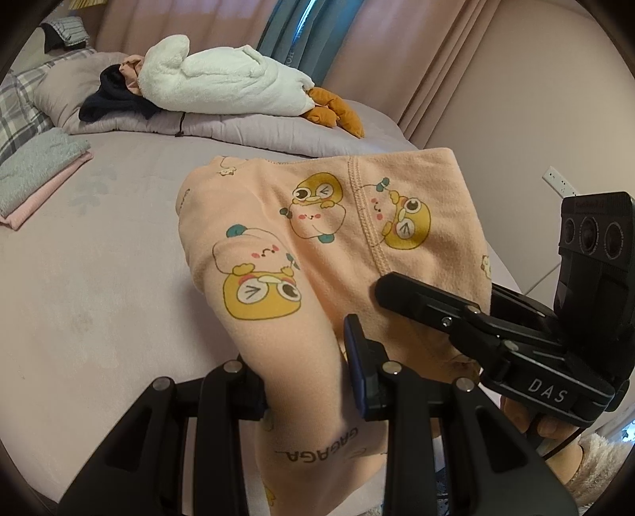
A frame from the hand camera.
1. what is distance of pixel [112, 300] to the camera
The estimated depth of pixel [112, 300] from the camera is 18.5 cm.
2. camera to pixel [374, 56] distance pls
Looking through the camera, pixel [374, 56] is about 100.8 cm away.
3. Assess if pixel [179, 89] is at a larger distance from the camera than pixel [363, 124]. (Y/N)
N
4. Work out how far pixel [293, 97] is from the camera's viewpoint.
Looking through the camera, pixel [293, 97] is about 57.7 cm away.
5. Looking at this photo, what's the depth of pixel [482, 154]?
The depth of pixel [482, 154] is 101.8 cm.
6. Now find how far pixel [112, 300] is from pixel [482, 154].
Taking depth into account, pixel [482, 154] and pixel [112, 300] are 151.9 cm apart.
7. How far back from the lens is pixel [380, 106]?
Relative to the camera, pixel [380, 106] sits at a depth of 126.0 cm.
